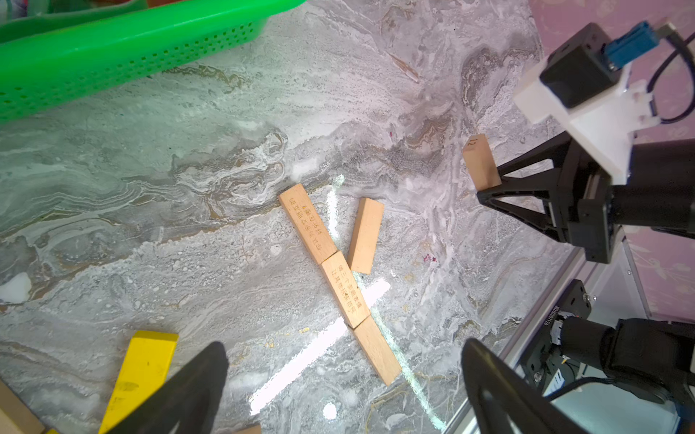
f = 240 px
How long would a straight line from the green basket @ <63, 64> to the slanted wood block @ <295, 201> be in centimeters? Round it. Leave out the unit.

16

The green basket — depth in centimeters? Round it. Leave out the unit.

11

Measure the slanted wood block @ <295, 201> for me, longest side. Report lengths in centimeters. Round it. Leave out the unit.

7

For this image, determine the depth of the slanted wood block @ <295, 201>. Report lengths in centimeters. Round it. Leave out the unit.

23

